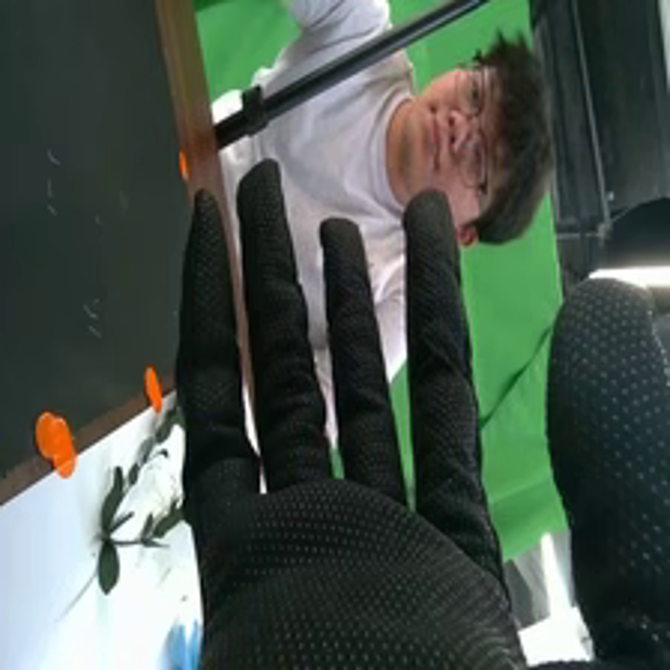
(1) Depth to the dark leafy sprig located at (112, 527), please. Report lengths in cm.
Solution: Estimated at 19.7 cm.
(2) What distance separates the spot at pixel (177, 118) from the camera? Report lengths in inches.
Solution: Approximately 14.8 in.
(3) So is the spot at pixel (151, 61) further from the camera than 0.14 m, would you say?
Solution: Yes.
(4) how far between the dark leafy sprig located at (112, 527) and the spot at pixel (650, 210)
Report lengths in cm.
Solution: 278.6 cm
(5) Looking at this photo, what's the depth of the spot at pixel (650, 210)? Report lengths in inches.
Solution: Close to 80.3 in.
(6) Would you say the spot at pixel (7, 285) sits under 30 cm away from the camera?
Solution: Yes.
